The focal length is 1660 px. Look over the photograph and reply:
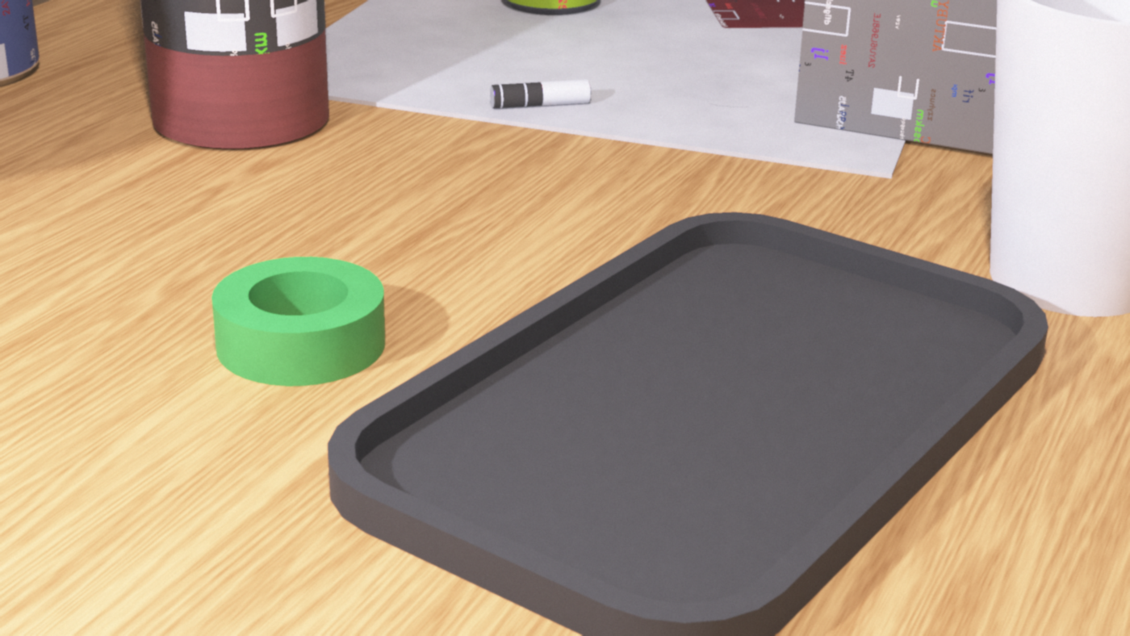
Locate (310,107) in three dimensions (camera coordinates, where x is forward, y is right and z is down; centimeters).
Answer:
(70.4, -10.8, -8.9)

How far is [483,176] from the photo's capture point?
67.7 centimetres

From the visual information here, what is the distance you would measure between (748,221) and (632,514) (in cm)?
18.5

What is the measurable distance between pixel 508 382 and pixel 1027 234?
191 mm

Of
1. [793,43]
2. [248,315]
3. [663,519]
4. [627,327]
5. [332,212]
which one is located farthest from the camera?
[793,43]

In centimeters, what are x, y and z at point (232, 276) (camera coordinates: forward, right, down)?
(54.7, -10.9, -1.4)

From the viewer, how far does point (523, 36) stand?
83.3 cm

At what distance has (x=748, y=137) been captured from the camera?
2.351 feet

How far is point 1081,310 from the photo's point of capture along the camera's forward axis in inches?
22.71

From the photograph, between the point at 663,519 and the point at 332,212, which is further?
the point at 332,212

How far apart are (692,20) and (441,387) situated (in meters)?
0.413

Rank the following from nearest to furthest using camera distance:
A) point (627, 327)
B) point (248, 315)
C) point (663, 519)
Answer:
1. point (663, 519)
2. point (248, 315)
3. point (627, 327)

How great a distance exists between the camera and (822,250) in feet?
1.972

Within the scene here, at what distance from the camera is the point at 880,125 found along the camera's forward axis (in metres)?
0.719

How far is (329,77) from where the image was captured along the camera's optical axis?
0.773 meters

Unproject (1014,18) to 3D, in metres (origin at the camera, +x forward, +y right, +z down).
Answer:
(0.546, 0.147, -0.098)

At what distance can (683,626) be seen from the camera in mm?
401

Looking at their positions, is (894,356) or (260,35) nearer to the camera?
(894,356)

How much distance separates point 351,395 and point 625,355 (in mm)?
89

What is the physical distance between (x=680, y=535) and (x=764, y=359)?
10.5 centimetres

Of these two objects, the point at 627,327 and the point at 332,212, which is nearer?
the point at 627,327

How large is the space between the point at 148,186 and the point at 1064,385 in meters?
0.356

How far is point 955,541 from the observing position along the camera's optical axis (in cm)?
45.5
